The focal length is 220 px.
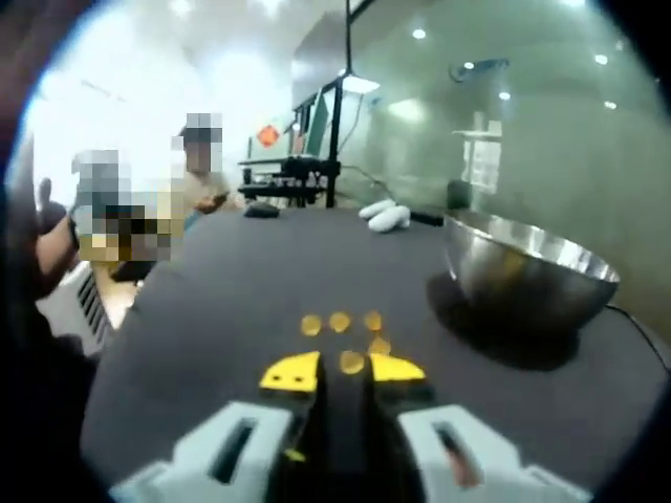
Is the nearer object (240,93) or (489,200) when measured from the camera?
(489,200)

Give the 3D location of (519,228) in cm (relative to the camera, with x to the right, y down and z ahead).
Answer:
(23.1, -3.2, 22.5)

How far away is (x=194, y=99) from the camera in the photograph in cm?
213.3

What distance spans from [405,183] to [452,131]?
31.7 cm

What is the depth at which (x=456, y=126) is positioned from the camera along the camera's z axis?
55.6 cm

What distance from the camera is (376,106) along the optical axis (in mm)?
928

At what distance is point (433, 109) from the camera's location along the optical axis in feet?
2.05

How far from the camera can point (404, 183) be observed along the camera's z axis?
2.844 ft

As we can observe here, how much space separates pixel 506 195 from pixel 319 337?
57.6cm

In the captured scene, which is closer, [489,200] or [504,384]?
[504,384]

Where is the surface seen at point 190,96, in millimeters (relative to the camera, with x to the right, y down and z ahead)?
(-2381, -2391, 2064)

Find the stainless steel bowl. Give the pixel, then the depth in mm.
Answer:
(524, 275), 102 mm

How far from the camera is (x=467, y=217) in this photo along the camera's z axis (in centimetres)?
23.4

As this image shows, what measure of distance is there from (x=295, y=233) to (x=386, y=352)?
0.32 meters

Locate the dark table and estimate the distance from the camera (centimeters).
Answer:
(210, 304), 17.7 centimeters

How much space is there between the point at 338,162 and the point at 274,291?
76.7 centimetres

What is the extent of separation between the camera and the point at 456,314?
0.631ft

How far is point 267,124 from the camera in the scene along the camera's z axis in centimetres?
298.9

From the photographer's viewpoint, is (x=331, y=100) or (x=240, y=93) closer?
(x=331, y=100)
